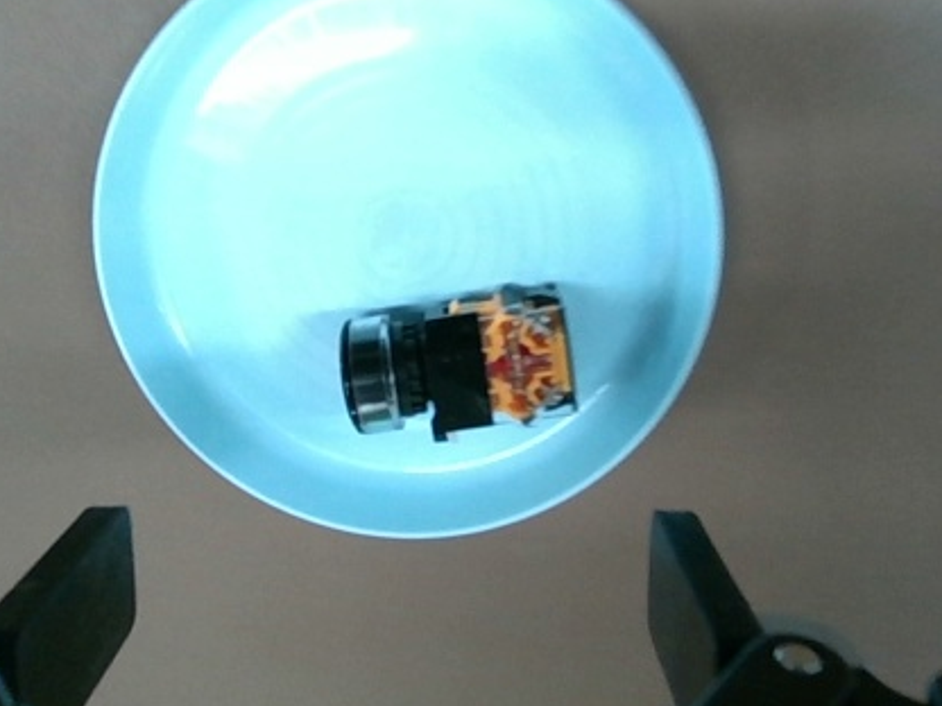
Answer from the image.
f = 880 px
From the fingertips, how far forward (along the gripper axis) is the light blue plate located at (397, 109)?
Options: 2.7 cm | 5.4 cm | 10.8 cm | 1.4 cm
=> 10.8 cm
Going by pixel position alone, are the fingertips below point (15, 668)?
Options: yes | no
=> no
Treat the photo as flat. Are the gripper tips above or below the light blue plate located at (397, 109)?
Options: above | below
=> below
